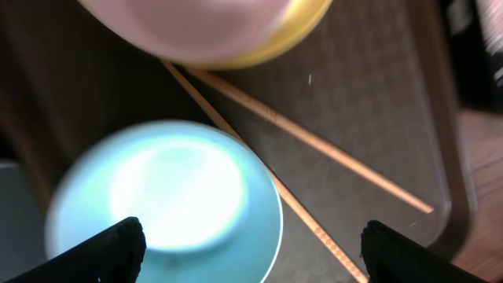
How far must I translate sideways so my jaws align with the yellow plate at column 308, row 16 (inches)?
Just about 1.5 in to the right.
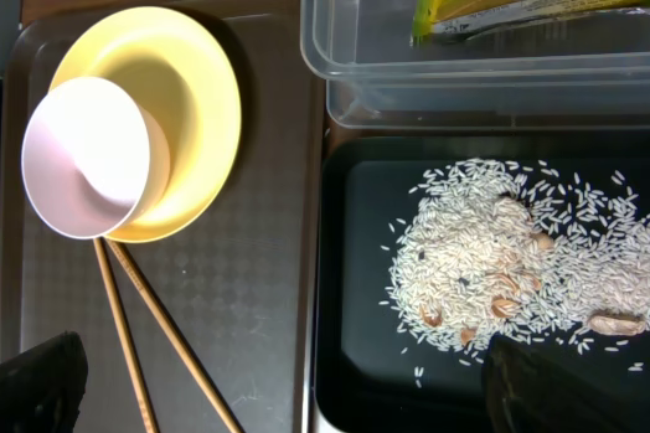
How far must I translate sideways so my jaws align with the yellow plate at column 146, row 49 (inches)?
Just about 4.4 in to the left.
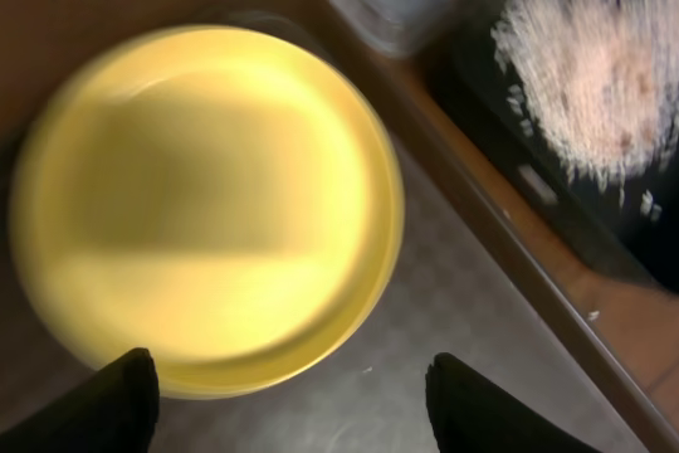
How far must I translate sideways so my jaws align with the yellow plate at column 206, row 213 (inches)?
Just about 1.8 in to the left.
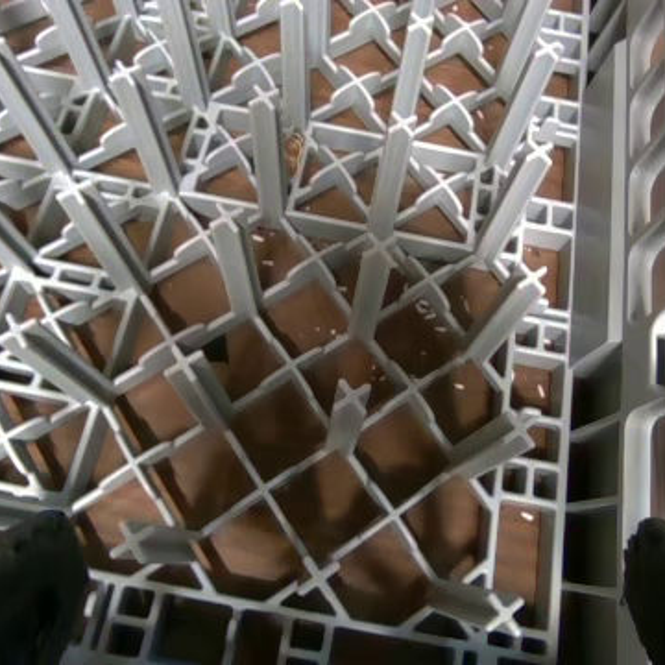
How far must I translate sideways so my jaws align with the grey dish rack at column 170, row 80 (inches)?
Just about 3.8 in to the left.
